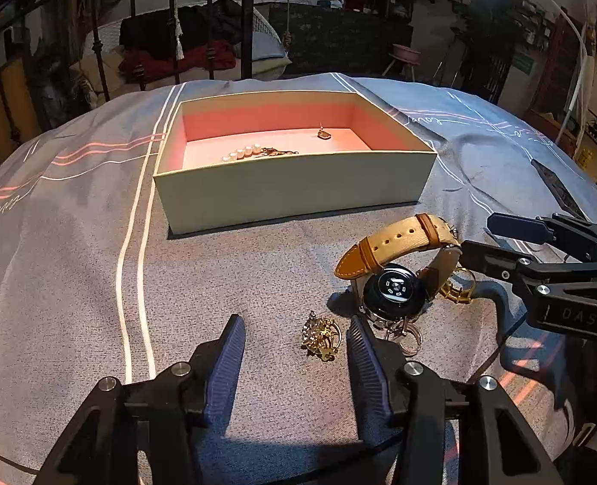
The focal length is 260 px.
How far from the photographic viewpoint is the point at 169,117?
0.29m

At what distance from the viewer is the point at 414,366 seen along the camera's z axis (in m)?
0.07

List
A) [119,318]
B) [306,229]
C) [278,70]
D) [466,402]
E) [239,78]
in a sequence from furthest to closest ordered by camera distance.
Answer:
[278,70] → [239,78] → [306,229] → [119,318] → [466,402]

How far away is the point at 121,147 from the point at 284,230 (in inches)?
9.12

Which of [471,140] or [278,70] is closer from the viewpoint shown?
[471,140]

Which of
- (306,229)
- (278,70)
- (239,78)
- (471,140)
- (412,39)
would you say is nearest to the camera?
(306,229)

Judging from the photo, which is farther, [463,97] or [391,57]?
[391,57]

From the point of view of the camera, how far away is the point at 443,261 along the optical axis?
117 millimetres

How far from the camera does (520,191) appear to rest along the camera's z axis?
238 mm

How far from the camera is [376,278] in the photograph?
0.14 metres

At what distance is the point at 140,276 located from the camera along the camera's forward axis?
132mm

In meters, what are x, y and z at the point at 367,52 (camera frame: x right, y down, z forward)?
(0.723, -2.004, 2.185)

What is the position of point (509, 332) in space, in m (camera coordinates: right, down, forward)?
(0.129, 0.053, 0.115)

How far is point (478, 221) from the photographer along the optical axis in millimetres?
188

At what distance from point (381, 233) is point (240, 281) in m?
0.08

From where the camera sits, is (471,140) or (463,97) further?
(463,97)

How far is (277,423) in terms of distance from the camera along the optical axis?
9.0 cm

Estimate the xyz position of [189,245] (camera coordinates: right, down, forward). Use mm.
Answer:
(-69, 2, 157)

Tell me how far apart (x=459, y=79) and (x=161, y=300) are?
10.039 feet

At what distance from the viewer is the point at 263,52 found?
44.42 inches

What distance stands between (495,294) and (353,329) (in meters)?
0.11

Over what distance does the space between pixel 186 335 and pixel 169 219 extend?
7.6 centimetres

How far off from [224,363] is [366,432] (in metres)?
0.07
